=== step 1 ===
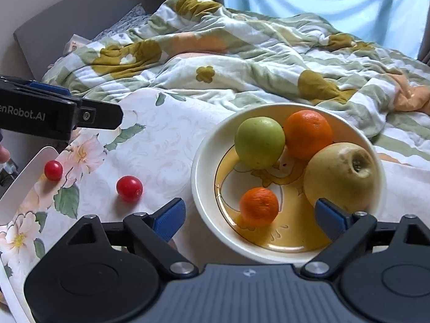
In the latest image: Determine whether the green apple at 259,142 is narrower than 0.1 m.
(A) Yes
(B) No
A
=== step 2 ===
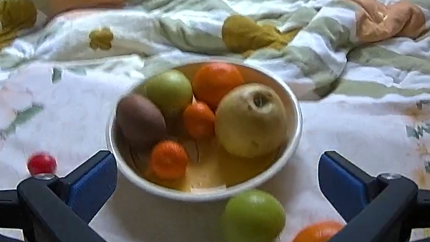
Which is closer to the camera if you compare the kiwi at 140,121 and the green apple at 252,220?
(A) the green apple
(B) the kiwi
A
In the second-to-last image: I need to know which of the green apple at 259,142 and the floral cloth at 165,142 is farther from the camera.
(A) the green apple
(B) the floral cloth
B
